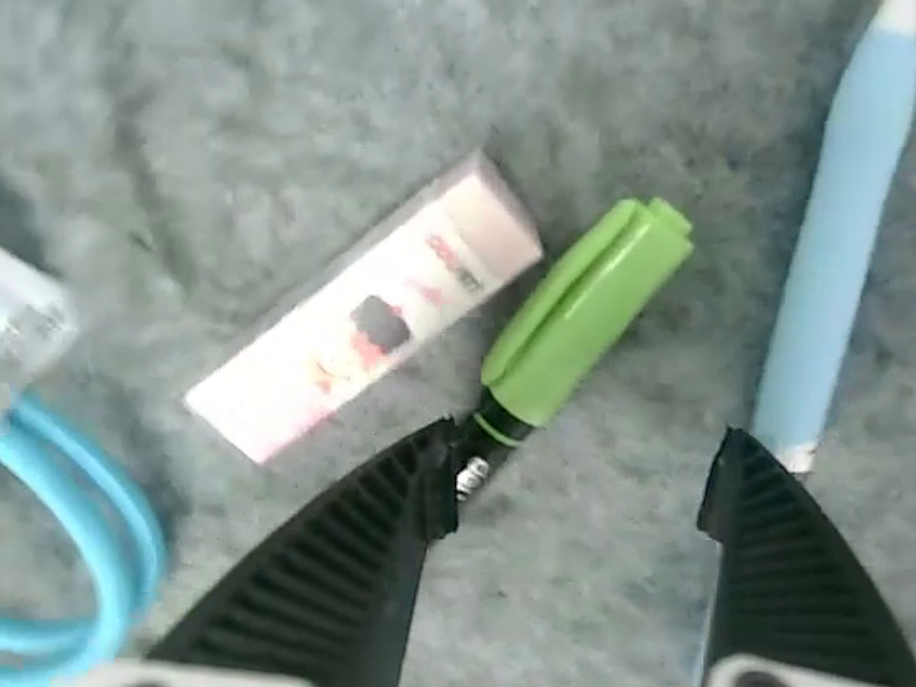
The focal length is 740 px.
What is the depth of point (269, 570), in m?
0.092
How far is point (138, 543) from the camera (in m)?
0.141
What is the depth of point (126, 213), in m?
0.124
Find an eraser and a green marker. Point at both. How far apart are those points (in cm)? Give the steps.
Eraser: pixel (368, 331), depth ≈ 11.7 cm
Green marker: pixel (581, 313), depth ≈ 11.6 cm
Offset in the image plane ≈ 3.4 cm
Depth offset = 11.7 − 11.6 = 0.1 cm
Total distance = √(offset in the image plane² + depth offset²) = √(3.4² + 0.1²) = 3.4 cm
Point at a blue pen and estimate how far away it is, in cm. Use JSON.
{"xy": [835, 234], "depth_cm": 11.4}
